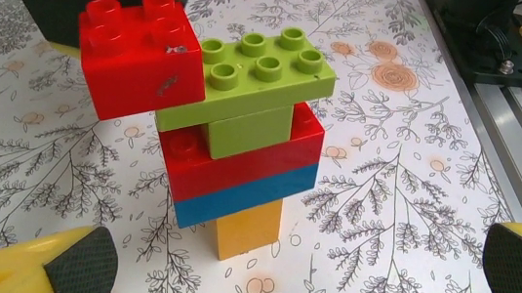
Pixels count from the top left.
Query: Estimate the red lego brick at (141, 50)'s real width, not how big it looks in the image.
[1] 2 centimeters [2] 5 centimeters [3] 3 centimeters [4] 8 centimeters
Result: [3] 3 centimeters
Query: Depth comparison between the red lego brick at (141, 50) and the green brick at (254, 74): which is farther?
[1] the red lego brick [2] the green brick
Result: [2] the green brick
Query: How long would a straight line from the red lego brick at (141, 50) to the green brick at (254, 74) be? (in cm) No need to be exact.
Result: 4 centimeters.
